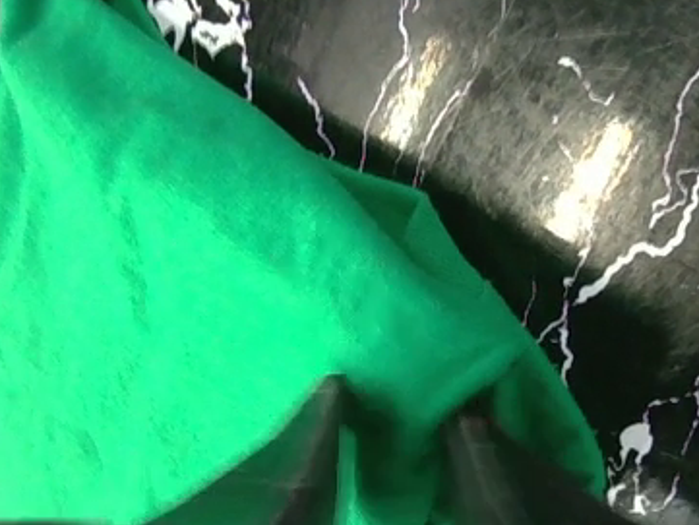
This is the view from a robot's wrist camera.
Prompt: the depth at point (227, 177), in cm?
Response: It's about 16.4 centimetres away.

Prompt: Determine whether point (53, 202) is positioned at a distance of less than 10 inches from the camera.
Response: yep

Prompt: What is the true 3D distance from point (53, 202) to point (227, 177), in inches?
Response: I get 3.1 inches.

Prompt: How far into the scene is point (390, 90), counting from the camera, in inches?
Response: It's about 6.6 inches away.

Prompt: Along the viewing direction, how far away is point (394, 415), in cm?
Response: It's about 13.4 centimetres away.

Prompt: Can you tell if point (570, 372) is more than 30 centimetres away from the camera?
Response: nope

